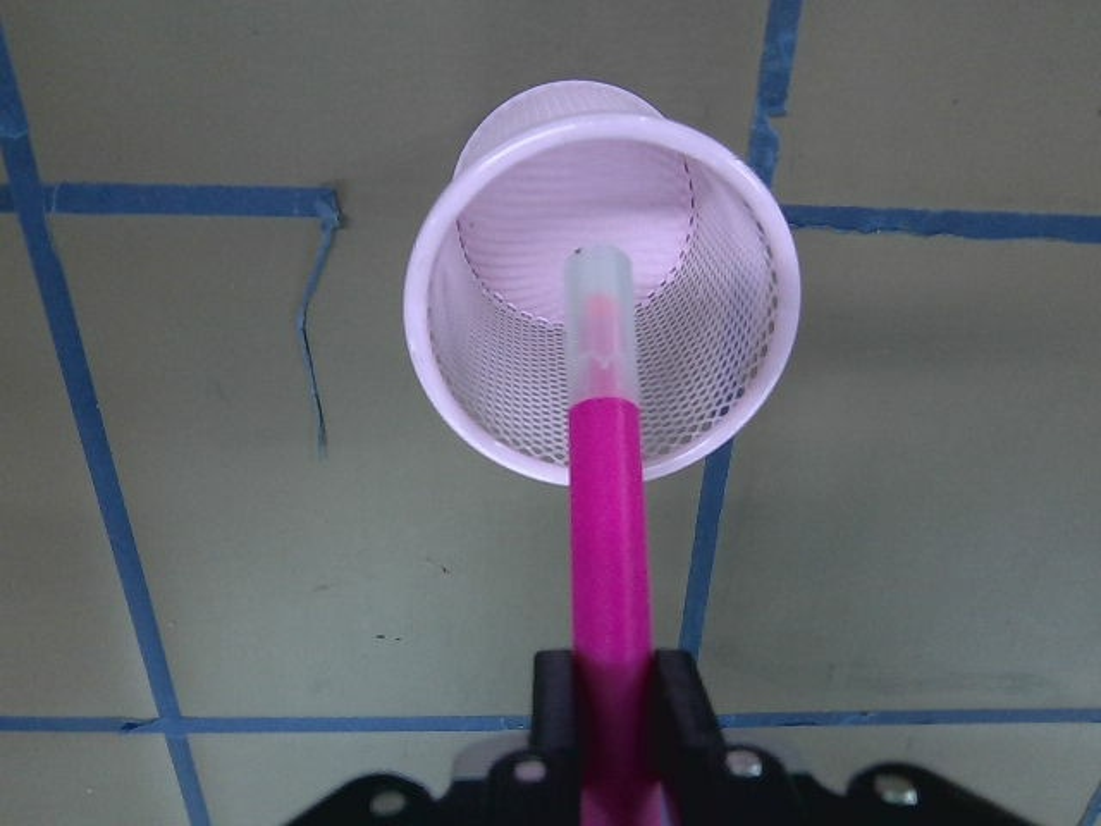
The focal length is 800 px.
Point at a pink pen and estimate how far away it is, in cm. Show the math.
Pixel: (608, 499)
Edges: (572, 539), (648, 534)
Size in pixels = √((648 − 572)² + (539 − 534)²) = 76 px
Physical size ≈ 1.5 cm
Distance from the camera = focal length × physical size / size in pixels = 800 × 1.5 / 76 = 15.8 cm
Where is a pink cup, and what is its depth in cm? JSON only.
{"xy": [733, 343], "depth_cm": 21.1}
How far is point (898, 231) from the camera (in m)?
0.28
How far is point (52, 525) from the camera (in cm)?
31.9
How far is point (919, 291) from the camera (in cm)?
28.8
